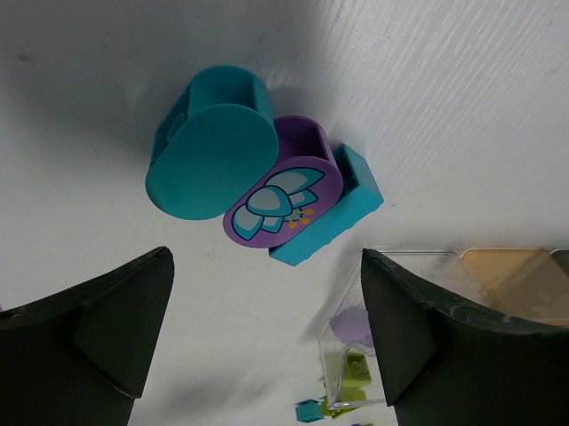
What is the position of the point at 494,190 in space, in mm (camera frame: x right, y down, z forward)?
(138, -17, 221)

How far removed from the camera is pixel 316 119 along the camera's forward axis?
0.547ft

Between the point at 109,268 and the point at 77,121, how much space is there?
0.11 metres

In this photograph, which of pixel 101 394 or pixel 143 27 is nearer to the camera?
pixel 101 394

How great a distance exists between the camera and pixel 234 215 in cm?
16.3

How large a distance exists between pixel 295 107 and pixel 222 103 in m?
0.05

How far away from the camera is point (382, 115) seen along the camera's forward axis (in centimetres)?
17.0

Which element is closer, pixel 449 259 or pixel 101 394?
pixel 101 394

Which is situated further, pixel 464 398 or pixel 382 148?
pixel 382 148

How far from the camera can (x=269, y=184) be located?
151 mm

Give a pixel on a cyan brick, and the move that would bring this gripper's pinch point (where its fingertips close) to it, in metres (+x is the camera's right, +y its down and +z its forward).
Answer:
(338, 217), offset (0.035, -0.016, 0.022)

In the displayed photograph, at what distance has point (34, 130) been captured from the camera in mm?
152

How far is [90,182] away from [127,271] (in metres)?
0.09

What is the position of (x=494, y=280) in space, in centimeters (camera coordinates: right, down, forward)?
(15.4, 4.6, 24.6)

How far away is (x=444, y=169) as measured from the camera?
0.20 m

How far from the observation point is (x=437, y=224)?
240mm

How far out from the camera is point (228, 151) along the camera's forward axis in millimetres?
133

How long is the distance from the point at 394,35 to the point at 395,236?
13.9 centimetres
